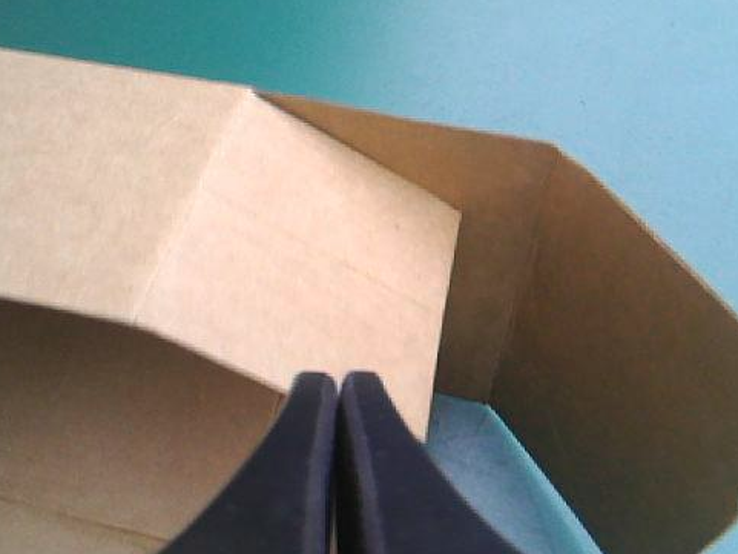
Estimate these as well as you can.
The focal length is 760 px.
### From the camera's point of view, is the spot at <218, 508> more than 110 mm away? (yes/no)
No

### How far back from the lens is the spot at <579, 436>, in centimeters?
Depth: 32.9 cm.

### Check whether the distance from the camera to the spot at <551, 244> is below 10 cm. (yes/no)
No

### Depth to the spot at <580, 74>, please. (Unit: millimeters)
Close to 475 mm.

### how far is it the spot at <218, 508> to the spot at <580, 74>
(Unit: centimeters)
Approximately 44.7 cm.

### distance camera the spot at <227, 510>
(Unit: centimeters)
Close to 8.0 cm.

